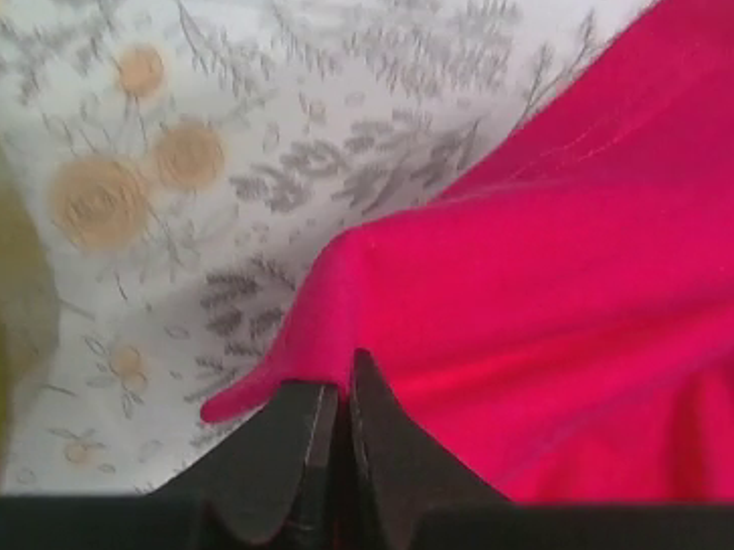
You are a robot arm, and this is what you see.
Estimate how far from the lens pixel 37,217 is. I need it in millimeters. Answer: 315 mm.
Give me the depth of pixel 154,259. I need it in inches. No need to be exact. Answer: 13 in.
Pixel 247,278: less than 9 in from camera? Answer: No.
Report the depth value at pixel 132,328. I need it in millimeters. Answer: 323 mm.
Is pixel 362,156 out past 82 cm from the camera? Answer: No.
